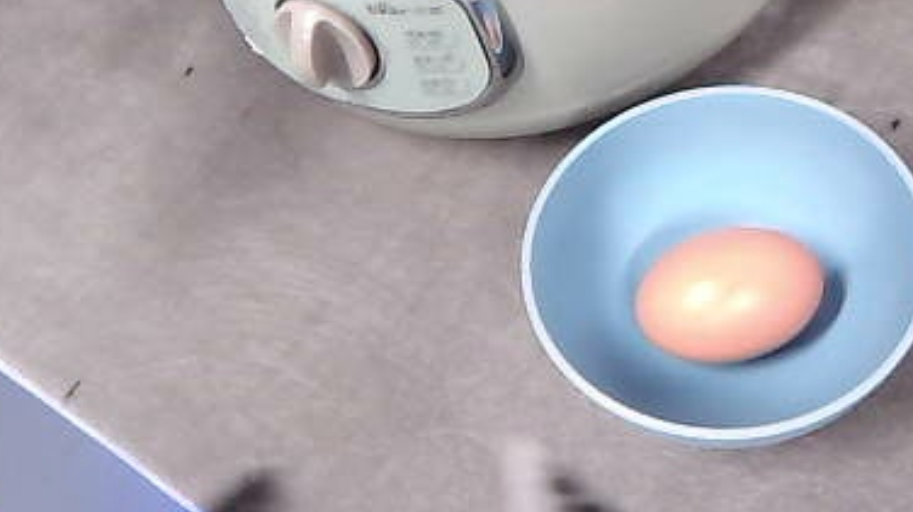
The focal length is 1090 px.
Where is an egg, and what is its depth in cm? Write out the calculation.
Location: (727, 294)
Edge pixels: (637, 296), (821, 296)
Apparent size = 821 − 637 = 184 px
True size ≈ 5.7 cm
Depth = focal length × true size ÷ apparent size = 1090 × 5.7 ÷ 184 = 33.8 cm
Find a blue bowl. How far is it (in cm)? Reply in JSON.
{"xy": [707, 158], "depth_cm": 37.3}
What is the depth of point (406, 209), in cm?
43.8
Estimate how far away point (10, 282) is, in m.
0.48
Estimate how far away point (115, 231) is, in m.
0.47
